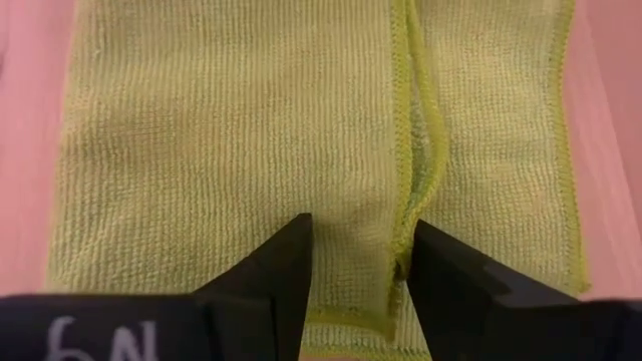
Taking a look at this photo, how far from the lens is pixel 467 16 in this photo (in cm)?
13.5

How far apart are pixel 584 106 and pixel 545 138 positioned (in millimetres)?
26

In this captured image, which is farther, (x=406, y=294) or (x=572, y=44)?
(x=572, y=44)

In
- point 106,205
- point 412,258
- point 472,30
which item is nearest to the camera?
point 412,258

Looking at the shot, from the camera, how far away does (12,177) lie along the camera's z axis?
0.114 m

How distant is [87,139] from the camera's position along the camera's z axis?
11.2cm

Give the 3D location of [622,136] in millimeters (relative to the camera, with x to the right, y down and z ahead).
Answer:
(123, -18, 132)

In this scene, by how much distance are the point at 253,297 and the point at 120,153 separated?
0.281ft

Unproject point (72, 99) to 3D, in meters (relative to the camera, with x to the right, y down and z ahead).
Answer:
(-0.089, -0.029, 0.115)

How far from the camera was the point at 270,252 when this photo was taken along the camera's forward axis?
79 millimetres

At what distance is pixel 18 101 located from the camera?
119mm

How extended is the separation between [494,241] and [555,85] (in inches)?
2.83

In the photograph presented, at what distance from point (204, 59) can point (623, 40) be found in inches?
6.94

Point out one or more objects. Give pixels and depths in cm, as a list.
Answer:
- towel [222, 131]: 12.0 cm

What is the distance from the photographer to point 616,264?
0.124m

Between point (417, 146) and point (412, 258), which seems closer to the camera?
point (412, 258)

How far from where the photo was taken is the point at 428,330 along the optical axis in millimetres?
82

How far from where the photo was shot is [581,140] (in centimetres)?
13.3
